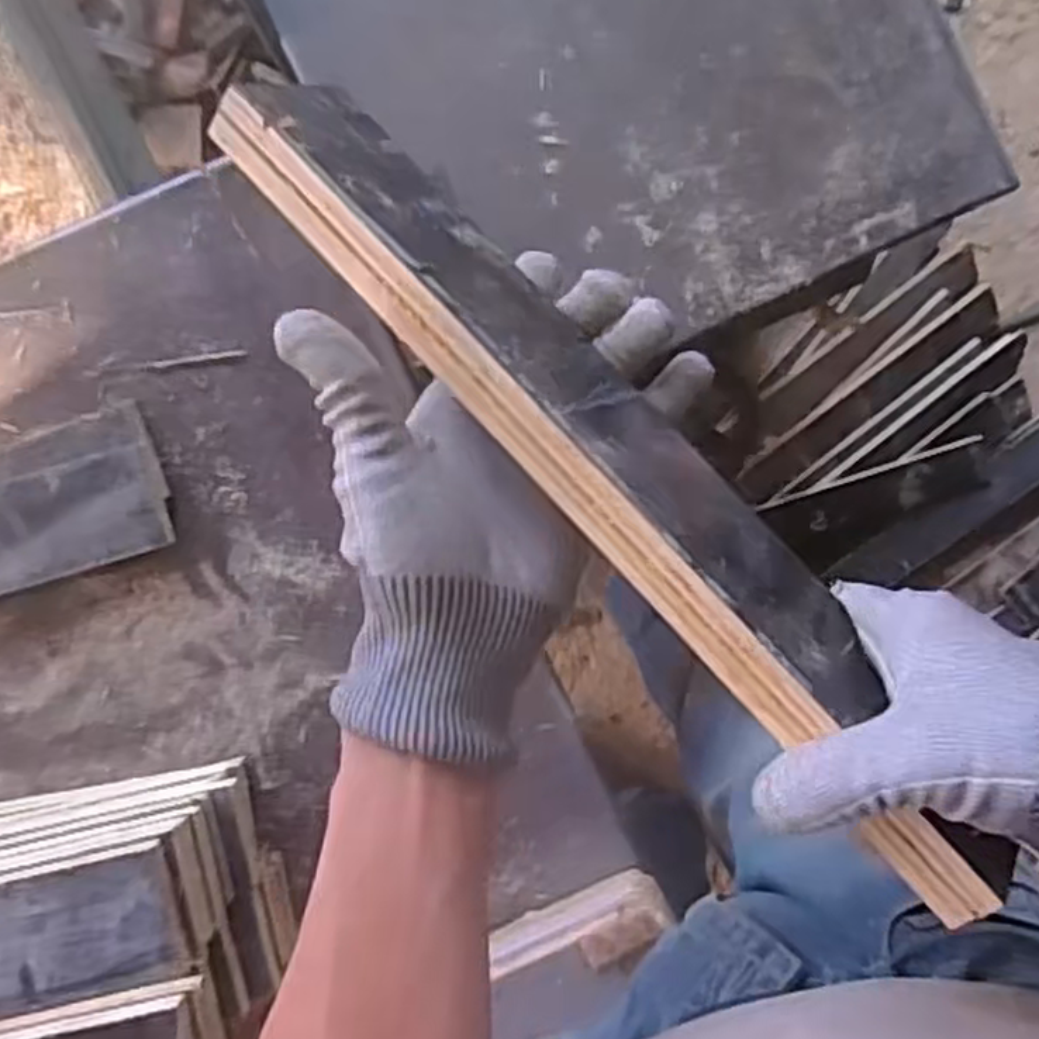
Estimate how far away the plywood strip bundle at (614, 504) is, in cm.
38.2
